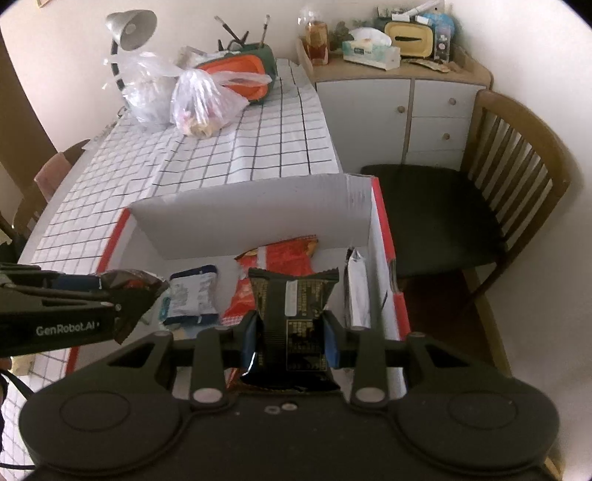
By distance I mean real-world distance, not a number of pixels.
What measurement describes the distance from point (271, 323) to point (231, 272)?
0.717 ft

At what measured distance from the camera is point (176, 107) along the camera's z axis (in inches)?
20.98

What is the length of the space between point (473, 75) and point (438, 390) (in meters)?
0.993

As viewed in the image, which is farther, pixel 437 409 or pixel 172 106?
pixel 172 106

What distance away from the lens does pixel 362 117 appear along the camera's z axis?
72.4 centimetres

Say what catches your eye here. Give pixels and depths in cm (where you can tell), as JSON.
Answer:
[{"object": "box", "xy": [258, 218], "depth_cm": 29.1}, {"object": "desk lamp", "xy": [127, 27]}, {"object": "cabinet", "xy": [400, 107], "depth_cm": 69.1}, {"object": "wooden chair", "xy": [481, 207], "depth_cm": 72.1}, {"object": "black snack packet", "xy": [292, 315], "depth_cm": 12.0}, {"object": "silver-black bar", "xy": [357, 292], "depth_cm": 24.2}]

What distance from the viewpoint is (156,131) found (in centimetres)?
62.9

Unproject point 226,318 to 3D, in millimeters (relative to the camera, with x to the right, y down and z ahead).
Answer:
(-63, 63, 256)

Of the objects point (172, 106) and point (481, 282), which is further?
point (481, 282)

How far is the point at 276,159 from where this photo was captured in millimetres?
454

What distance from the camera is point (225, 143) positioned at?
20.32 inches

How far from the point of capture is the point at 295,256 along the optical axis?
0.947 ft

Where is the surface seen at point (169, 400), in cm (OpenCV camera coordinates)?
(-2.7, 3.3, 5.1)

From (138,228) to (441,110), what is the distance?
0.858 m

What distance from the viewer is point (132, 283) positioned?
0.169 m

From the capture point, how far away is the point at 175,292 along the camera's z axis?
29.8cm

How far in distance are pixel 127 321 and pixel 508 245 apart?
893 millimetres

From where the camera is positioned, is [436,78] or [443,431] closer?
[443,431]
